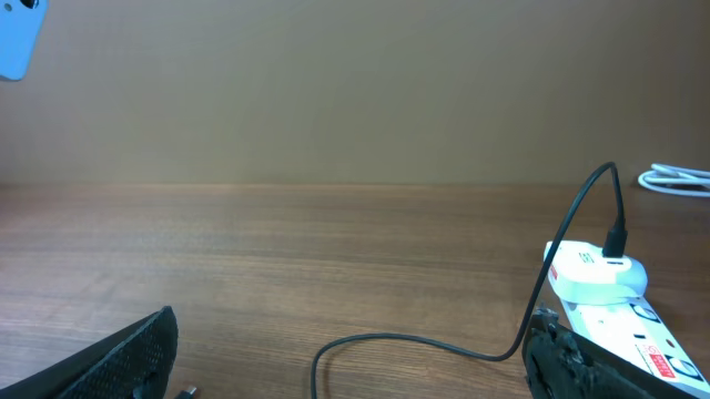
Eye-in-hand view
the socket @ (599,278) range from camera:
30 cm
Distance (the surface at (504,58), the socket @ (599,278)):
35 cm
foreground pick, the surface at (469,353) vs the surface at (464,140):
the surface at (469,353)
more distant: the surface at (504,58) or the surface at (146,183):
the surface at (146,183)
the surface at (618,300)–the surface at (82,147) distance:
91 cm
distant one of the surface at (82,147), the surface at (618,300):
the surface at (82,147)
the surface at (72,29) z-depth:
62 cm
